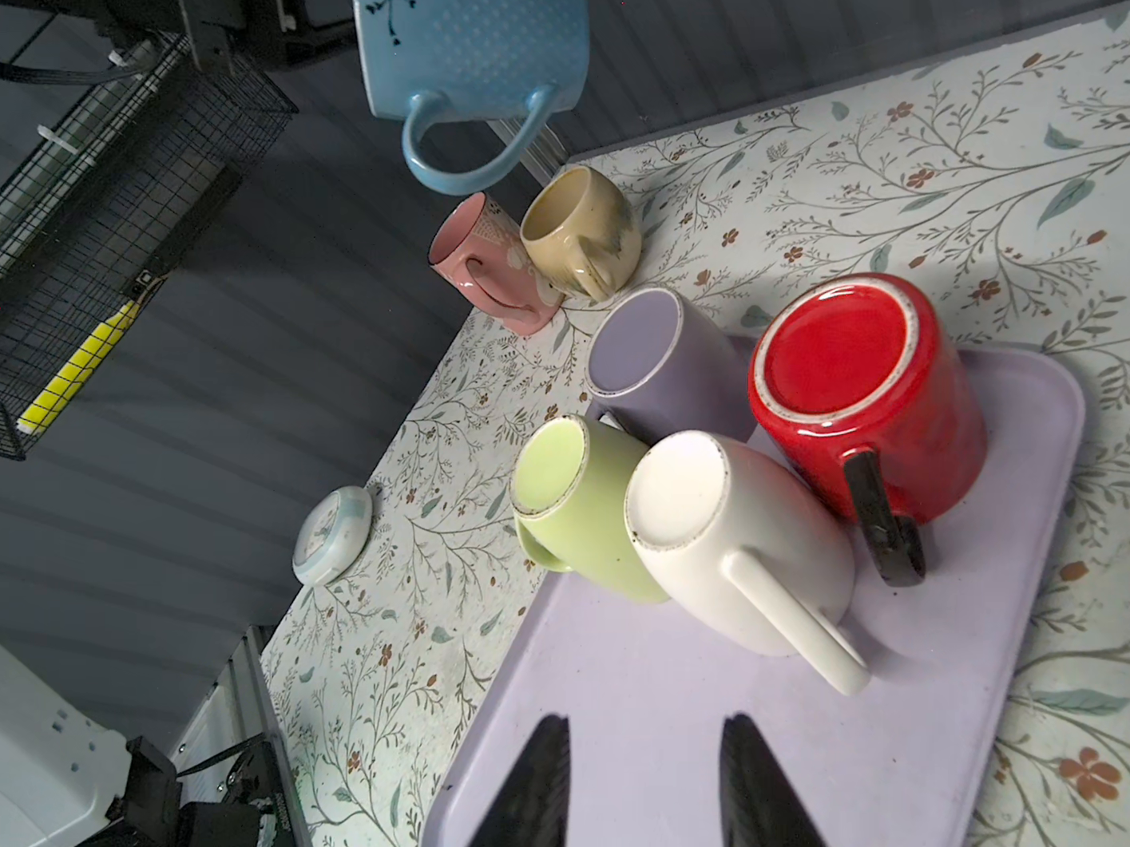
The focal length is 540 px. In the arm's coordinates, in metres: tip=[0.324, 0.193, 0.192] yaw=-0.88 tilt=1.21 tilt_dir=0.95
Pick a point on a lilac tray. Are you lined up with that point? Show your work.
Lilac tray: at (883, 755)
Where the gripper would land, going straight down: (896, 819)
Error right in the image ≈ 0.001 m
Error up in the image ≈ 0.021 m
Image right, in the arm's axes = (cos(yaw), sin(yaw)) = (cos(-0.88), sin(-0.88)) = (0.637, -0.771)
Image up, in the arm's axes = (-sin(yaw), cos(yaw)) = (0.771, 0.637)
Move = error right * image right + error up * image up = 0.001 * (0.637, -0.771) + 0.021 * (0.771, 0.637) = (0.017, 0.013) m
Target = tip + move = (0.324, 0.193) + (0.017, 0.013) = (0.341, 0.206) m
Distance to move = sqrt(0.017^2 + 0.013^2) = 0.021 m
Lined up (within 0.02 m)? 0.021 >= 0.02, so no
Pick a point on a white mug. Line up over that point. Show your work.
White mug: at (745, 549)
Where the gripper would land, going straight down: (896, 819)
Error right in the image ≈ -0.013 m
Error up in the image ≈ 0.077 m
Image right, in the arm's axes = (cos(yaw), sin(yaw)) = (cos(-0.88), sin(-0.88)) = (0.637, -0.771)
Image up, in the arm's axes = (-sin(yaw), cos(yaw)) = (0.771, 0.637)
Move = error right * image right + error up * image up = -0.013 * (0.637, -0.771) + 0.077 * (0.771, 0.637) = (0.051, 0.059) m
Target = tip + move = (0.324, 0.193) + (0.051, 0.059) = (0.375, 0.252) m
Distance to move = sqrt(0.051^2 + 0.059^2) = 0.078 m
Already lined up (within 0.02 m)? 0.078 >= 0.02, so no
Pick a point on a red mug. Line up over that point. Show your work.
Red mug: at (862, 399)
Where the gripper would land, going straight down: (896, 819)
Error right in the image ≈ 0.043 m (measured in the arm's xy plane; from this camera angle, the point appears left of the landing spot)
Error up in the image ≈ 0.121 m
Image right, in the arm's axes = (cos(yaw), sin(yaw)) = (cos(-0.88), sin(-0.88)) = (0.637, -0.771)
Image up, in the arm's axes = (-sin(yaw), cos(yaw)) = (0.771, 0.637)
Move = error right * image right + error up * image up = 0.043 * (0.637, -0.771) + 0.121 * (0.771, 0.637) = (0.121, 0.044) m
Target = tip + move = (0.324, 0.193) + (0.121, 0.044) = (0.445, 0.237) m
Distance to move = sqrt(0.121^2 + 0.044^2) = 0.129 m
Already lined up (within 0.02 m)? 0.129 >= 0.02, so no
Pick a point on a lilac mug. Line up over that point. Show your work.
Lilac mug: at (665, 362)
Where the gripper would land, going straight down: (896, 819)
Error right in the image ≈ -0.044 m
Error up in the image ≈ 0.190 m
Image right, in the arm's axes = (cos(yaw), sin(yaw)) = (cos(-0.88), sin(-0.88)) = (0.637, -0.771)
Image up, in the arm's axes = (-sin(yaw), cos(yaw)) = (0.771, 0.637)
Move = error right * image right + error up * image up = -0.044 * (0.637, -0.771) + 0.190 * (0.771, 0.637) = (0.118, 0.155) m
Target = tip + move = (0.324, 0.193) + (0.118, 0.155) = (0.442, 0.348) m
Distance to move = sqrt(0.118^2 + 0.155^2) = 0.195 m
Already lined up (within 0.02 m)? 0.195 >= 0.02, so no
